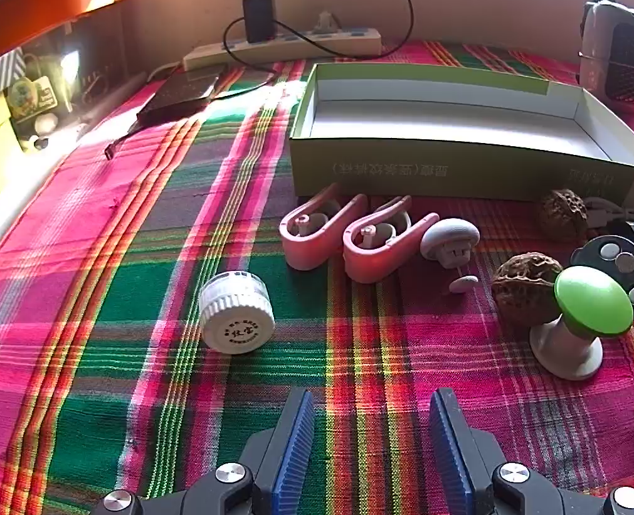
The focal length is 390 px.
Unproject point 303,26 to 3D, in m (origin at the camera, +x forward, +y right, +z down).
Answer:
(0.516, -0.033, -0.354)

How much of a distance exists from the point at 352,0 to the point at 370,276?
0.516 m

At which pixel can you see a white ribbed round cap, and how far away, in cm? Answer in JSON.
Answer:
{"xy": [236, 313], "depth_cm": 12.7}

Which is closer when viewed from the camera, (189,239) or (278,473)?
(278,473)

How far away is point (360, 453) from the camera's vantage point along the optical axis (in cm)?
11.0

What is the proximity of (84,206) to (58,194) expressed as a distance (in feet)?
0.177

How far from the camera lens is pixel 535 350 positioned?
127 mm

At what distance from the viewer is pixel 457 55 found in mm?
452

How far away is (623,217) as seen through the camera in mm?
171

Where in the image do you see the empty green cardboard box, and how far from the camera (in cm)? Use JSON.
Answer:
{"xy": [466, 170], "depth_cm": 18.7}

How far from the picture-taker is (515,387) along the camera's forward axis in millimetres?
119

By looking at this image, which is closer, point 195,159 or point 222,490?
point 222,490

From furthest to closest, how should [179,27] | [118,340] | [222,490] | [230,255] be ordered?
[179,27]
[230,255]
[118,340]
[222,490]

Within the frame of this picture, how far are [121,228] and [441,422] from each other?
20.3 cm

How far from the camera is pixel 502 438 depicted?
0.106 meters

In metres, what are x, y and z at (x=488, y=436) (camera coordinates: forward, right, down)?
(0.081, 0.042, 0.044)

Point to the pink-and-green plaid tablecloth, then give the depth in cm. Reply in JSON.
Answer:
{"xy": [78, 377], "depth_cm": 14.0}

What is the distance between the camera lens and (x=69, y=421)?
0.124 m

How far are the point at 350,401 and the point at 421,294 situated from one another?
56 millimetres

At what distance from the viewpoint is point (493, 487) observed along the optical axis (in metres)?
0.065

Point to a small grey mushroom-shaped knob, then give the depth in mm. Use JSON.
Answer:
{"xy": [451, 243], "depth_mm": 149}
